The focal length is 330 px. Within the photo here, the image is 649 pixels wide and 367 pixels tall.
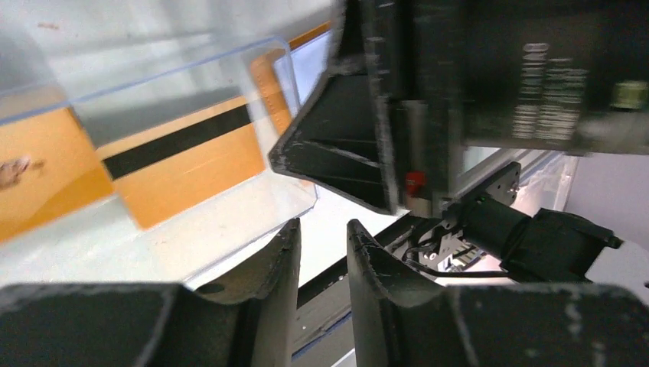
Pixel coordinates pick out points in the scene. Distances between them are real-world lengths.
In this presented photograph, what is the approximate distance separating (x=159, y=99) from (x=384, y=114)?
0.133m

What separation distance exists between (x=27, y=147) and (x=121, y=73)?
54 millimetres

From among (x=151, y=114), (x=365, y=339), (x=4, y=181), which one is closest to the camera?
(x=365, y=339)

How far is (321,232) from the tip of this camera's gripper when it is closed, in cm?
14.7

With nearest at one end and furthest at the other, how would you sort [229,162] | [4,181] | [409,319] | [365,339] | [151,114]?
[409,319] → [365,339] → [4,181] → [151,114] → [229,162]

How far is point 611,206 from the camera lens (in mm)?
570

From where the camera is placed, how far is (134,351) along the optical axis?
0.099 feet

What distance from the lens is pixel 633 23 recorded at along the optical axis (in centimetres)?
8.1

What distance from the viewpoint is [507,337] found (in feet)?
0.100

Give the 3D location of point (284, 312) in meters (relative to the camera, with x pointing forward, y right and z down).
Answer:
(0.090, -0.012, 0.035)

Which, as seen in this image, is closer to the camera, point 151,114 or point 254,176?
point 151,114

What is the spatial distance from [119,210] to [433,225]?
1.018ft

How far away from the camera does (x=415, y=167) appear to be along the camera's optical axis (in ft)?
0.401

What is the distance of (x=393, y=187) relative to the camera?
132 mm

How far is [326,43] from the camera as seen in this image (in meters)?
0.215

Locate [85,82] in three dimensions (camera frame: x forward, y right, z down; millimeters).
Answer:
(160, -119, -50)

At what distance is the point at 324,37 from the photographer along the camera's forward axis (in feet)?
0.699

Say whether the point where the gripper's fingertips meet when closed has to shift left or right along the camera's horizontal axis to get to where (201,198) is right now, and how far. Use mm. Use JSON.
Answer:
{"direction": "left", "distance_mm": 80}

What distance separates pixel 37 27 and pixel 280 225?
18.2cm

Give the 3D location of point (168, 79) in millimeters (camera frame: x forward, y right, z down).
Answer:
(180, -87, -58)

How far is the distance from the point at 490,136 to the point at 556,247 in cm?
27.9

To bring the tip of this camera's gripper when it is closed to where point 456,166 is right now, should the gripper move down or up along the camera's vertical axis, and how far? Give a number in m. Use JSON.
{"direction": "up", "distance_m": 0.025}

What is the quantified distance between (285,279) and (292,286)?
0.060 feet

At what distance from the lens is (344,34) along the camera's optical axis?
0.111m

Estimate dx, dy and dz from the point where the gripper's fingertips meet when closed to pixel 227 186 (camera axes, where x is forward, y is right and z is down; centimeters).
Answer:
(7.3, -6.5, -1.7)

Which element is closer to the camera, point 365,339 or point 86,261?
point 365,339

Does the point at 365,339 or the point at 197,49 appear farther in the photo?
the point at 197,49
